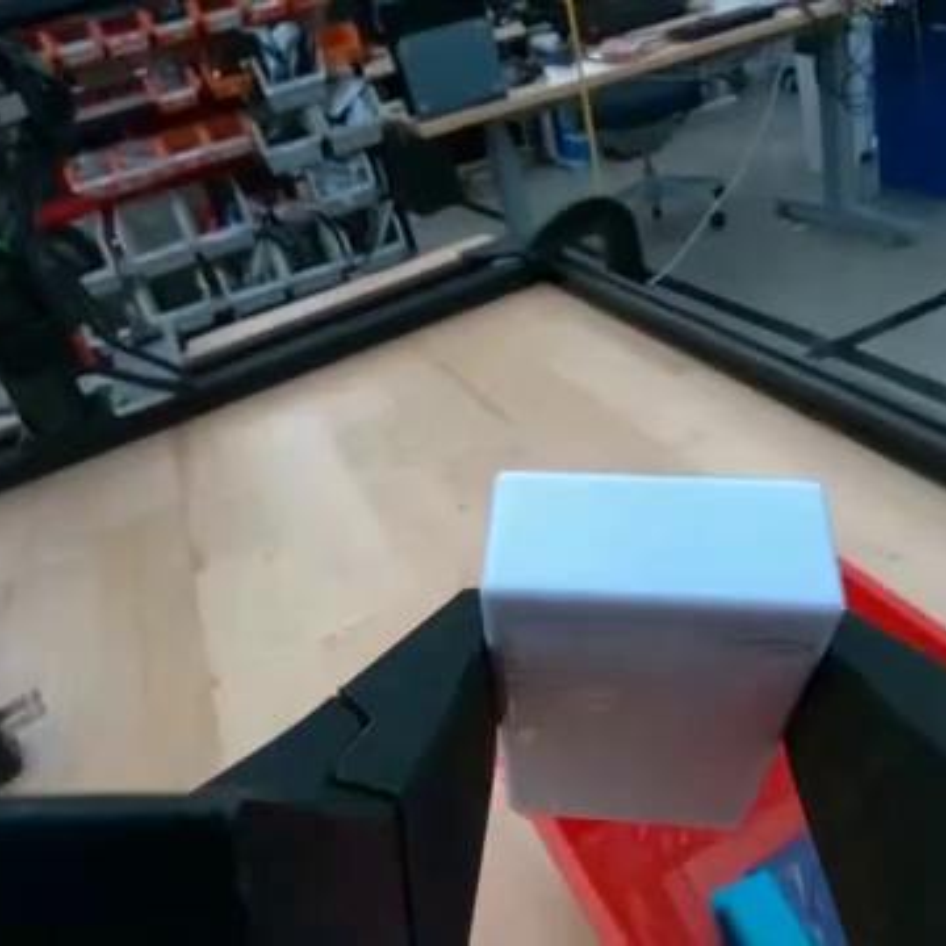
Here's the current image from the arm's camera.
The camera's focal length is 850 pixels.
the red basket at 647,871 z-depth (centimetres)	22.2
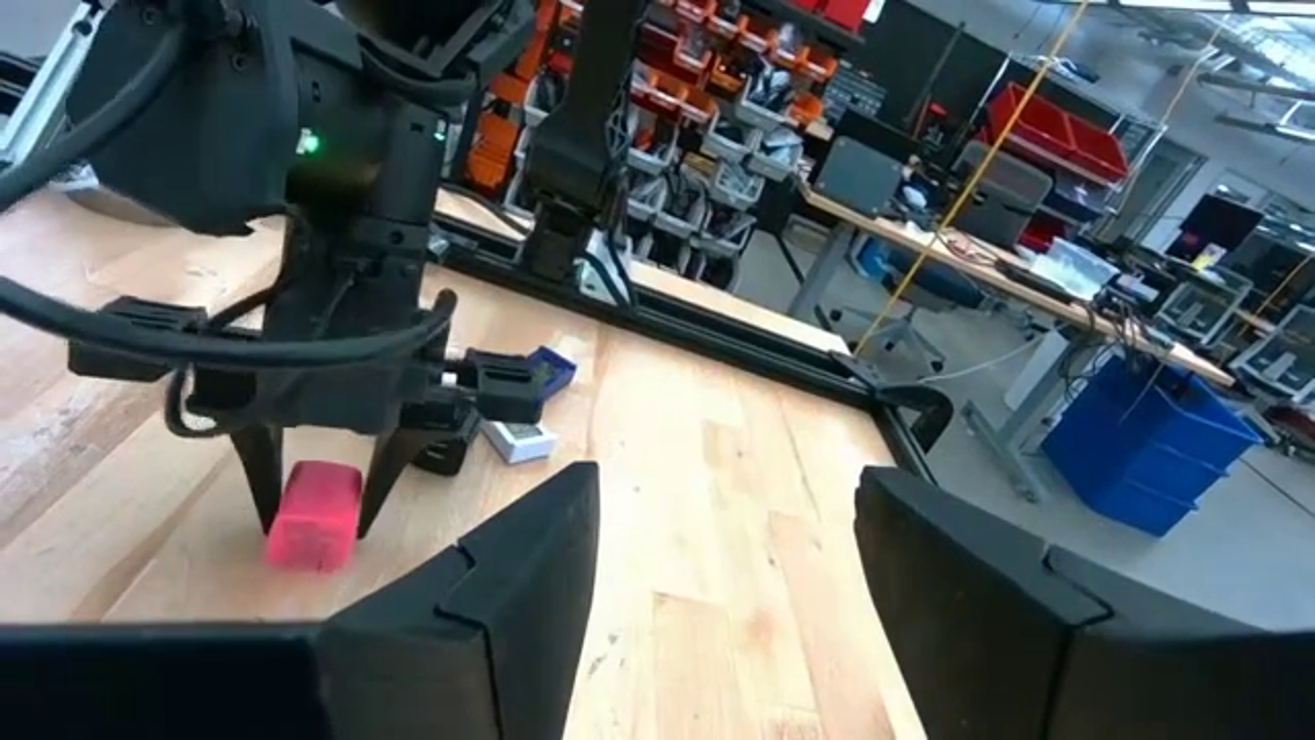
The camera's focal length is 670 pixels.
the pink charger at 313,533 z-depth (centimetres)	29.5
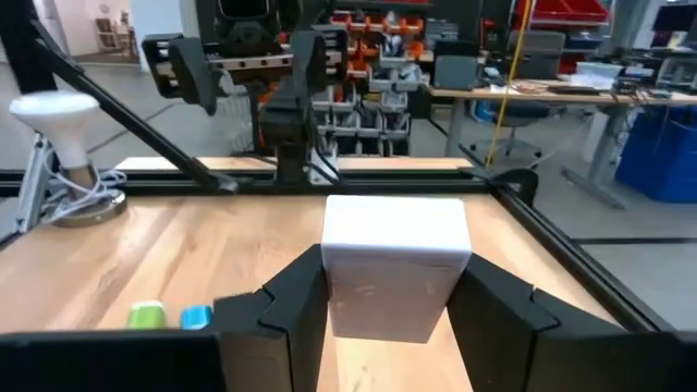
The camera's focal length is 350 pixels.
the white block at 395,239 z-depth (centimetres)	8.0
